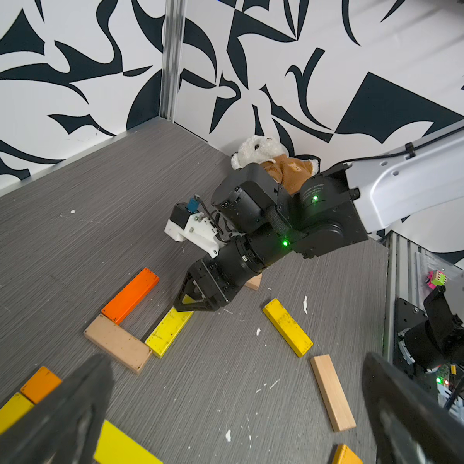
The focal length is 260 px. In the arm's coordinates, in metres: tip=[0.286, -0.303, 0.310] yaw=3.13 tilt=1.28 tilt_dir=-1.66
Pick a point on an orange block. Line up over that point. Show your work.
Orange block: at (126, 300)
Going straight down, the gripper lands: below the picture
Gap right in the picture ~ -0.091 m
Gap up in the picture ~ 0.173 m
Picture right, in the arm's axes = (cos(yaw), sin(yaw)) = (cos(3.13), sin(3.13)) = (-1.000, 0.012)
Picture up, in the arm's axes = (-sin(yaw), cos(yaw)) = (-0.012, -1.000)
Move = gap right * picture right + gap up * picture up = -0.091 * (-1.000, 0.012) + 0.173 * (-0.012, -1.000) = (0.089, -0.174) m
New position = tip + move = (0.286, -0.303) + (0.089, -0.174) = (0.375, -0.477) m
Length of the move = sqrt(0.089**2 + (-0.174)**2) = 0.195 m
Already lined up (within 0.02 m)? 0.195 >= 0.02, so no
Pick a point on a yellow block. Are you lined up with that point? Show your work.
Yellow block: at (278, 316)
Going straight down, the gripper lands: below the picture
Gap right in the picture ~ 0.154 m
Gap up in the picture ~ 0.180 m
Picture right, in the arm's axes = (cos(yaw), sin(yaw)) = (cos(3.13), sin(3.13)) = (-1.000, 0.012)
Picture up, in the arm's axes = (-sin(yaw), cos(yaw)) = (-0.012, -1.000)
Move = gap right * picture right + gap up * picture up = 0.154 * (-1.000, 0.012) + 0.180 * (-0.012, -1.000) = (-0.156, -0.178) m
New position = tip + move = (0.286, -0.303) + (-0.156, -0.178) = (0.130, -0.481) m
Length of the move = sqrt((-0.156)**2 + (-0.178)**2) = 0.237 m
Lined up (within 0.02 m)? 0.237 >= 0.02, so no
